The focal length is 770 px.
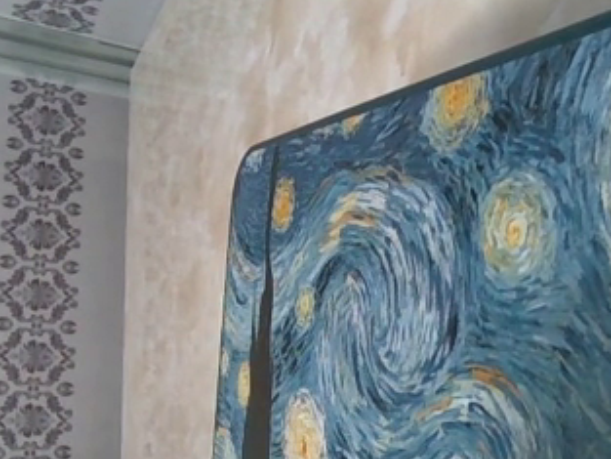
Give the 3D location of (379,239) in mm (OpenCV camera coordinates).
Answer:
(14, 2, 139)

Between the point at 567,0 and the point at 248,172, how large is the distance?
0.098m

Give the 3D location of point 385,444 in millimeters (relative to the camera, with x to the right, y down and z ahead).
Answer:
(13, 36, 127)

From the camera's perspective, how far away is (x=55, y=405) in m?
0.743

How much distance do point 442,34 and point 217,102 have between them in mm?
268

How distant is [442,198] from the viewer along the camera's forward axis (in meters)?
0.122

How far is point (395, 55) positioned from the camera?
30.0 cm

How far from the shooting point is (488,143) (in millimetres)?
112

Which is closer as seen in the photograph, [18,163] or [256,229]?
[256,229]

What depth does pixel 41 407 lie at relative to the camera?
0.737m

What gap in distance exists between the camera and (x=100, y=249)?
80.5 cm

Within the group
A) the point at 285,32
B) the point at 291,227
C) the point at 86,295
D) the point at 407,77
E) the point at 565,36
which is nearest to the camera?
the point at 565,36

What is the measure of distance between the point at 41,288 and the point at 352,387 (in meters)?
0.682

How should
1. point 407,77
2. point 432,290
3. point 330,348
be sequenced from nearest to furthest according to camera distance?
point 432,290
point 330,348
point 407,77

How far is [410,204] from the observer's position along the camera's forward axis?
131mm

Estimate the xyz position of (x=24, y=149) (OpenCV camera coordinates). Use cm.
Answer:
(-26.9, -7.4, 80.5)

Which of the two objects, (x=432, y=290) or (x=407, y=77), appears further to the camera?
(x=407, y=77)

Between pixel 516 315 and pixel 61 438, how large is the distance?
2.324 feet

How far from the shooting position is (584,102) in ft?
0.310

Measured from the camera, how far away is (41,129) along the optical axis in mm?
817

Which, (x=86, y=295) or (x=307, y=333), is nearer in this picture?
(x=307, y=333)

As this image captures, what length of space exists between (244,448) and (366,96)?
17.4 cm

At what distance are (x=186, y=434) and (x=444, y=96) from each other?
429 mm
